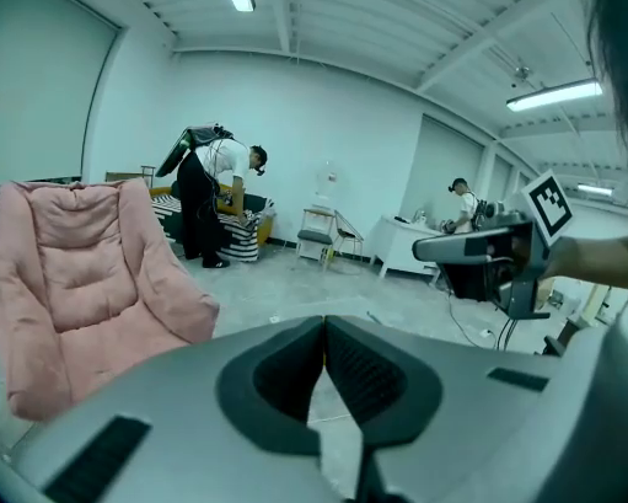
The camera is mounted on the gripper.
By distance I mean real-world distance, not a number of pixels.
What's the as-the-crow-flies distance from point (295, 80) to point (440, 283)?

approximately 3.54 meters

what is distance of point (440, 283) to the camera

approximately 2.39 meters

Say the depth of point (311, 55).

approximately 1.63 meters

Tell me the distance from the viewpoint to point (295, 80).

approximately 1.86 meters

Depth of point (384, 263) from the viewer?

approximately 2.34 meters

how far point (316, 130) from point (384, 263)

approximately 1.98 meters

